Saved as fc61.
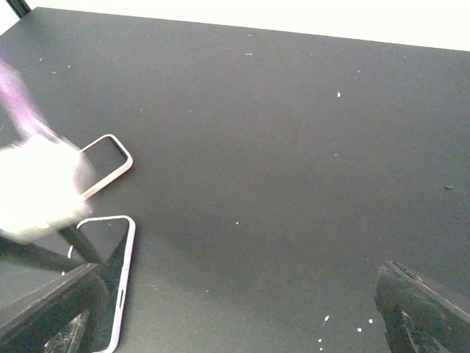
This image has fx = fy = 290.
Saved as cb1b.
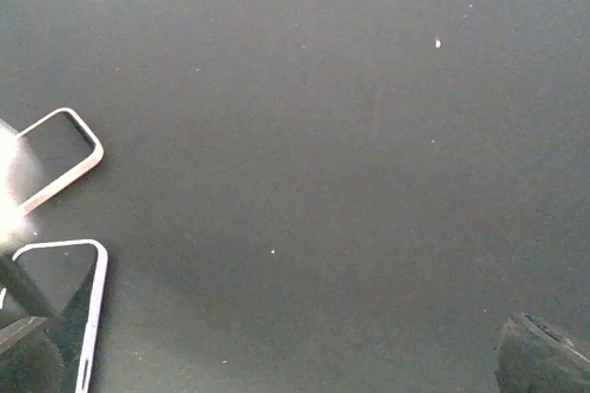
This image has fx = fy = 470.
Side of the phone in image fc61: left.
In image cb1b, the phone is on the left.
